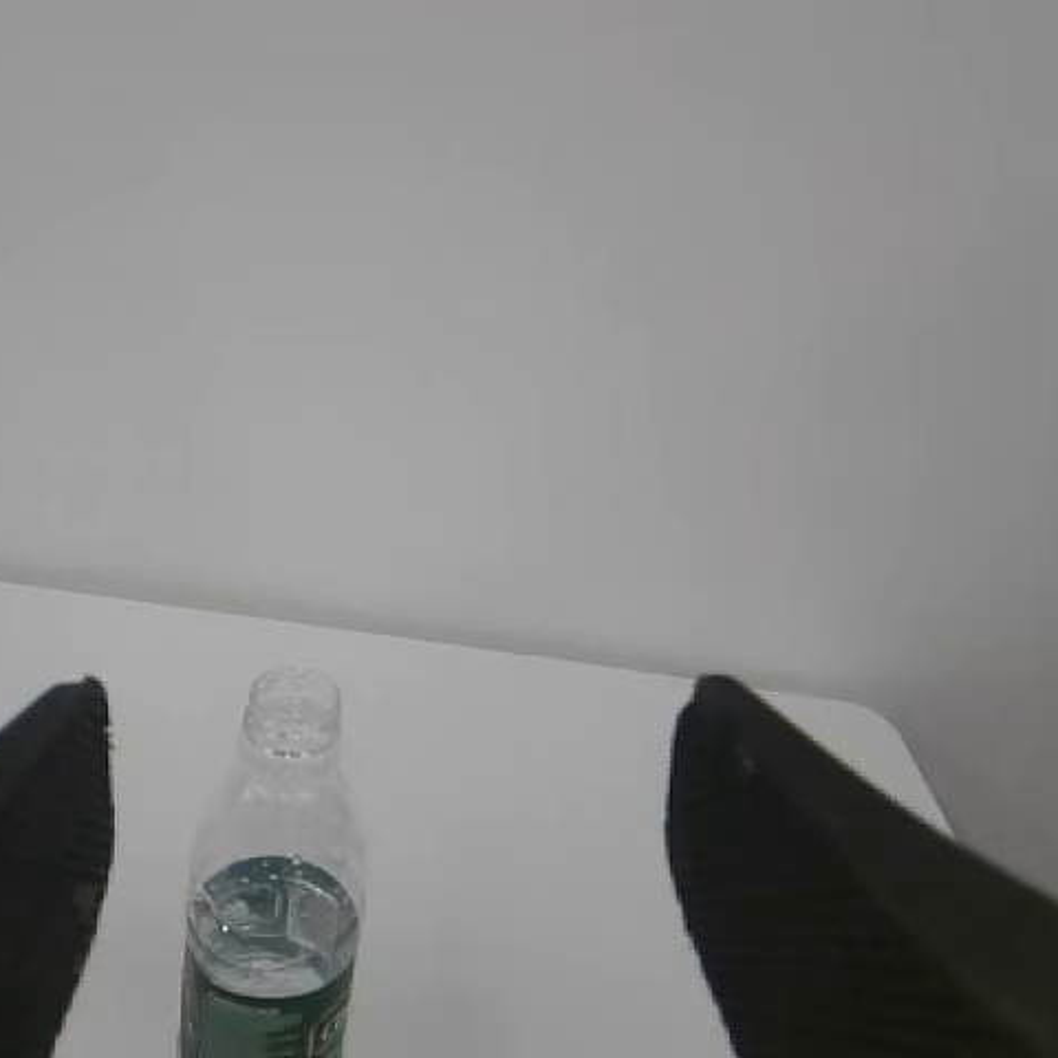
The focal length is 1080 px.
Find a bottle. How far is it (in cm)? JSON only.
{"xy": [274, 904], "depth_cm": 33.7}
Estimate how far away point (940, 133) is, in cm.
52.4
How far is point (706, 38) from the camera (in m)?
0.508
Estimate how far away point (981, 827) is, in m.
0.734
